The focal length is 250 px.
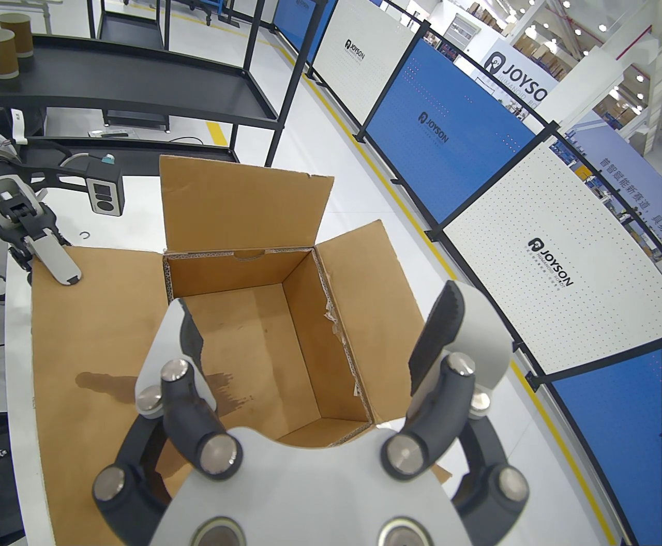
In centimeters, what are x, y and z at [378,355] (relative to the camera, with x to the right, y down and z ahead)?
(8.4, 12.5, 38.6)

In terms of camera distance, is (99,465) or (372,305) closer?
(99,465)

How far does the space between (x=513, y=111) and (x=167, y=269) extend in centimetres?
232.0

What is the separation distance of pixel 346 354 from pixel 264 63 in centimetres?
355.7

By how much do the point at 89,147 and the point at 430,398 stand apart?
1.320 m

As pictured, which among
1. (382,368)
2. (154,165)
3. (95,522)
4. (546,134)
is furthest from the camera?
(546,134)

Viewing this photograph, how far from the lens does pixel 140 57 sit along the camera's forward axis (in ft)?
2.329

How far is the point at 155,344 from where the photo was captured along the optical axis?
3.60 inches

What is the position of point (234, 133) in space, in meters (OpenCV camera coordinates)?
(-0.404, -0.635, 1.086)

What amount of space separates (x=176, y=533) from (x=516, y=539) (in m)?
2.046

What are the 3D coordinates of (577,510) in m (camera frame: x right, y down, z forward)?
(1.684, 1.536, 1.437)

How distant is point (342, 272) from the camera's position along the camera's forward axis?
0.438 meters

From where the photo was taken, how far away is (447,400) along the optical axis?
0.065 metres

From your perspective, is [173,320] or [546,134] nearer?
[173,320]

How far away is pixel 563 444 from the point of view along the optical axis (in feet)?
5.540

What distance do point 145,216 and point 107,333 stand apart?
396 millimetres

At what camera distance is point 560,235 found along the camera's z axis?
1583 millimetres

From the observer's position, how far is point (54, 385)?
20.4cm

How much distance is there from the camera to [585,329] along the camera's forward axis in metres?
1.568

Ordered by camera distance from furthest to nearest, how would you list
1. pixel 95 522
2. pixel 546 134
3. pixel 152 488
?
pixel 546 134 → pixel 95 522 → pixel 152 488

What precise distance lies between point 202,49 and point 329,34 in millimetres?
1386

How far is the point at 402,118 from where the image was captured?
217.1 centimetres

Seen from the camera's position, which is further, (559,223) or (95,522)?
(559,223)
